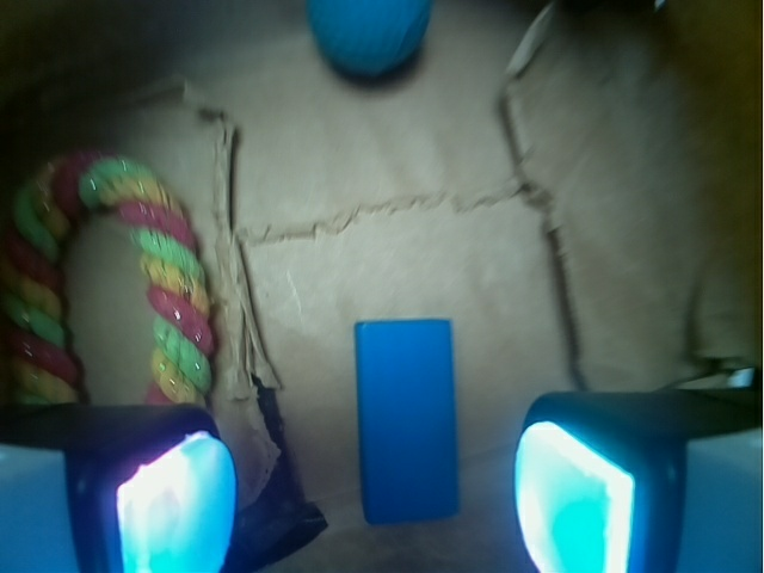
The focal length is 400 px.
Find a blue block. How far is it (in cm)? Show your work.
Location: (406, 419)
Endpoints: (403, 320), (411, 522)
Size in pixels = √((411 − 403)² + (522 − 320)²) = 202 px
Real size ≈ 6.0 cm
Distance = focal length × real size / size in pixels = 400 × 6.0 / 202 = 11.9 cm
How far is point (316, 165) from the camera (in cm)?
13.4
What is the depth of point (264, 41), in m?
0.135
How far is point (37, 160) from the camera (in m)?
0.124
